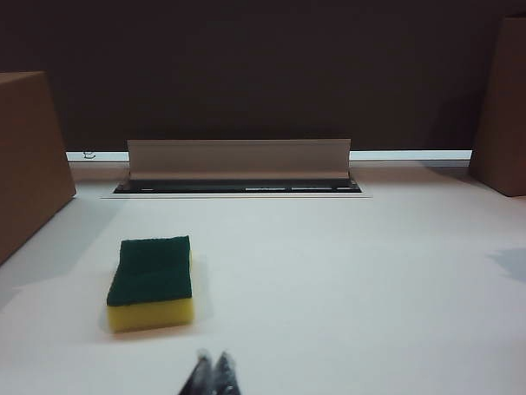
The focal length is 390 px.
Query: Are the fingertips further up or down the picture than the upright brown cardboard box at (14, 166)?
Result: Down
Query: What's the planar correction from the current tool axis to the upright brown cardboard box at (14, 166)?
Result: 26.3 cm to the left; 11.0 cm down
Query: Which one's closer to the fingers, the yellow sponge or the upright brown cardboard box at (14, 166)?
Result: The yellow sponge
